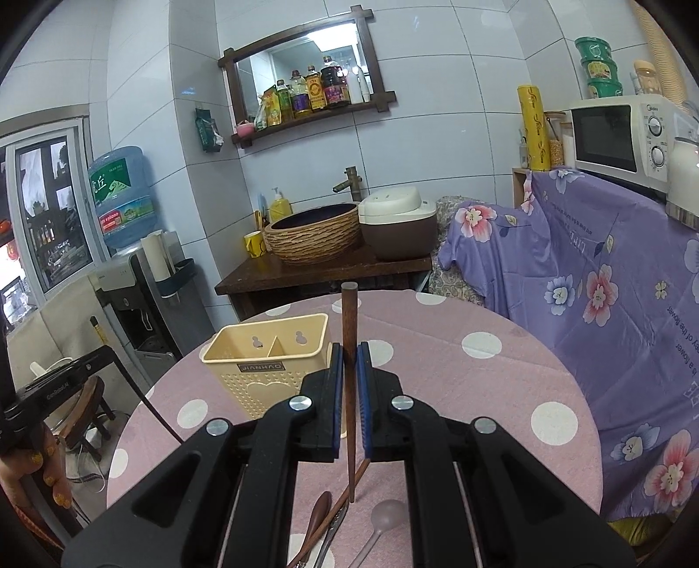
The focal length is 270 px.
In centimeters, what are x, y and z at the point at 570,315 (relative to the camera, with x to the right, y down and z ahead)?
(66.2, 9.7, 59.6)

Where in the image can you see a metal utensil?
(333, 531)

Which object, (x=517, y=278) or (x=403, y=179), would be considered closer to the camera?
(x=517, y=278)

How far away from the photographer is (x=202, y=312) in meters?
1.072

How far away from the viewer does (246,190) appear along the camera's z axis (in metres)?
1.216

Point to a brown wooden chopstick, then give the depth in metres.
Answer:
(348, 319), 0.118 metres

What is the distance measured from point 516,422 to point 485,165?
111.1cm

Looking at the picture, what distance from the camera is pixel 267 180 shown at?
46.96 inches

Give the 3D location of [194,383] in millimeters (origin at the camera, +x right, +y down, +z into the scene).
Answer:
(-310, 204, 449)

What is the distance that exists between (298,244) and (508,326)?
2.172 ft

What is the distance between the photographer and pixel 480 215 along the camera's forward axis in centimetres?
70.2

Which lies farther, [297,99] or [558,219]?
[297,99]

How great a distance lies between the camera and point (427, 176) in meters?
1.090

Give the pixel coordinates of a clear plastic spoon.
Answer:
[385, 522]

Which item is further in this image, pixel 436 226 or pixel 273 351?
pixel 436 226

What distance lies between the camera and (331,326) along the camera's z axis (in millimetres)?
554

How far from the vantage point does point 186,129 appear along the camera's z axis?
784mm

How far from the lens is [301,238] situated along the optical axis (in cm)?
84.3

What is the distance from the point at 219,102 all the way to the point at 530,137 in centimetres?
137.7

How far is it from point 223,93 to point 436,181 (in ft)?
3.699
